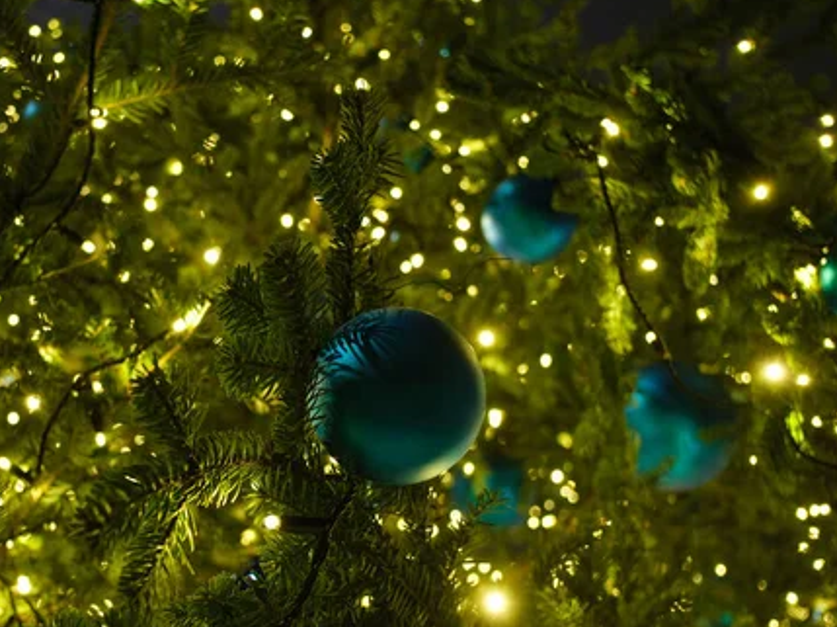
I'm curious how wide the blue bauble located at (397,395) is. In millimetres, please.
98

